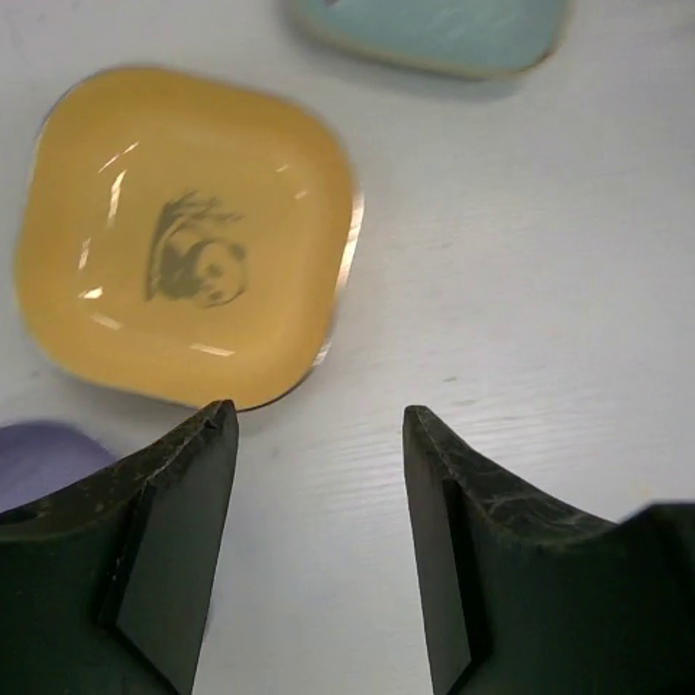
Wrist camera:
20 cm wide hole, the yellow plate at (193, 216) pass or not
a) Yes
b) No
-> a
Tell me how far into the scene the yellow plate at (193, 216) sits, measured from the camera.
a) 28.2 cm
b) 46.4 cm
c) 17.1 cm
-> a
